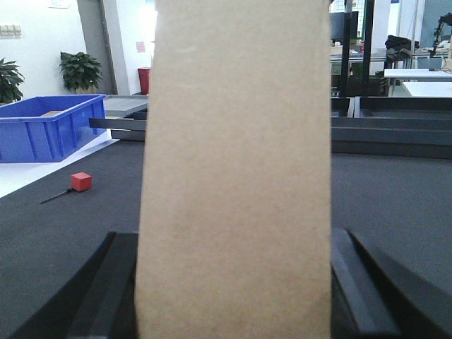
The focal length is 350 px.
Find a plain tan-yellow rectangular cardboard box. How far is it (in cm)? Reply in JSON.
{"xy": [236, 170], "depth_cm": 8.7}
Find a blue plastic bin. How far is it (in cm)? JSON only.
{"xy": [49, 127], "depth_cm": 112.2}
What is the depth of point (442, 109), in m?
1.491
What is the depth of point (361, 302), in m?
0.076
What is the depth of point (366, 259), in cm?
9.0
